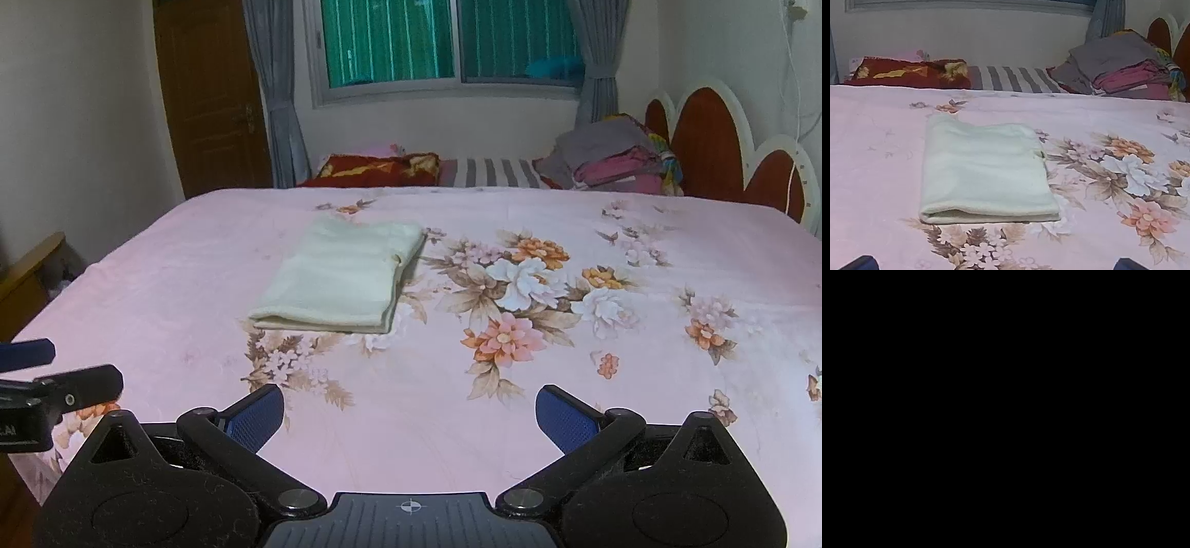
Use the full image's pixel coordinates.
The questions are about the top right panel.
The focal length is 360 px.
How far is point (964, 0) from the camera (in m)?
2.04
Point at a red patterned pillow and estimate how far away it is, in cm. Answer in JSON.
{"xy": [910, 72], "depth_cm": 161.1}
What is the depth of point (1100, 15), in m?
2.08
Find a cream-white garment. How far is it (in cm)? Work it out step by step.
Location: (984, 173)
Edge pixels: (922, 169), (1046, 169)
Span in the image = 1046 - 922 = 124 px
Physical span ≈ 17.7 cm
Distance = focal length * physical span / span in the image = 360 * 17.7 / 124 = 51.4 cm
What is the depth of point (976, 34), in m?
2.13
